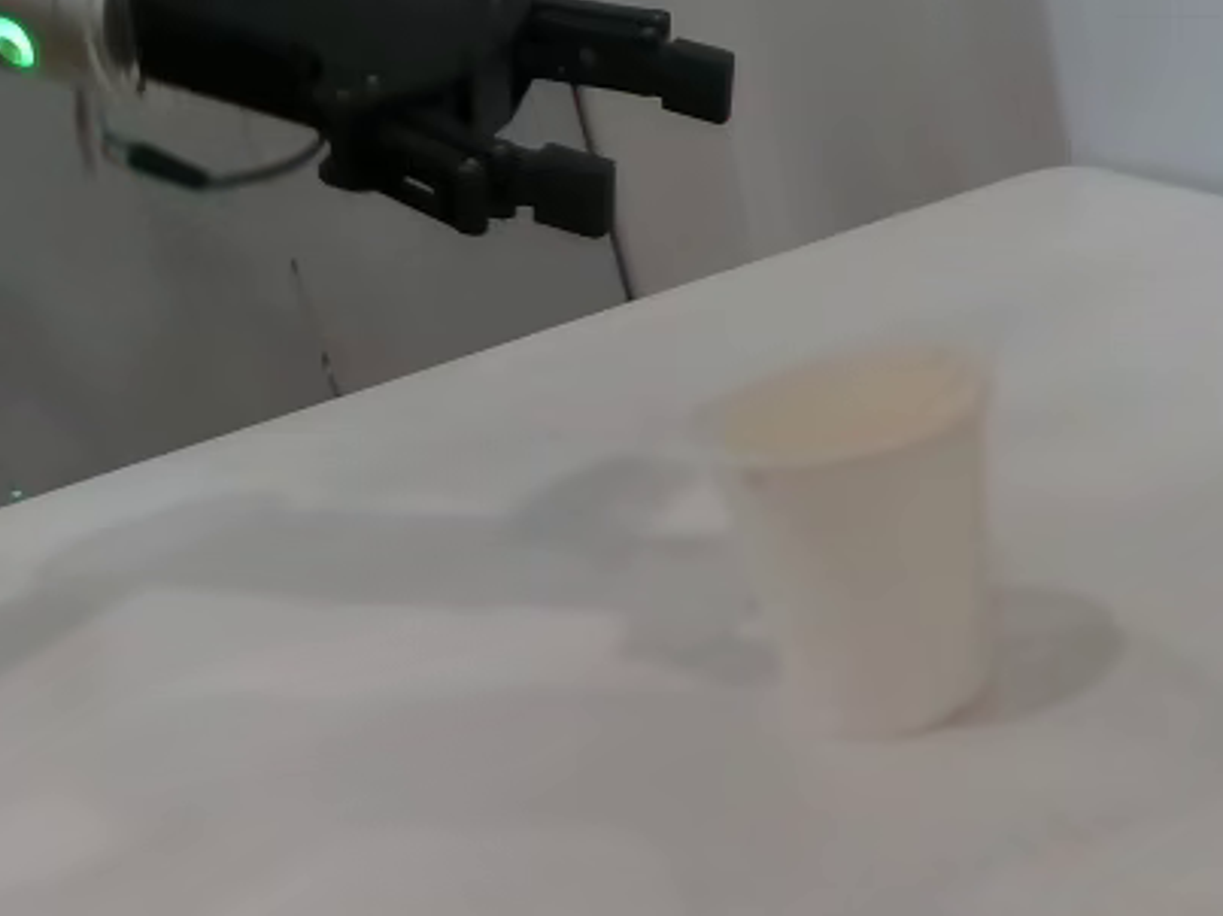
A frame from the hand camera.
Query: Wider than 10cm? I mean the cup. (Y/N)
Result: N.
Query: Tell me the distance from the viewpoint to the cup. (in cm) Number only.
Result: 41.8
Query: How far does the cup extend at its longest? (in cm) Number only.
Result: 9.4
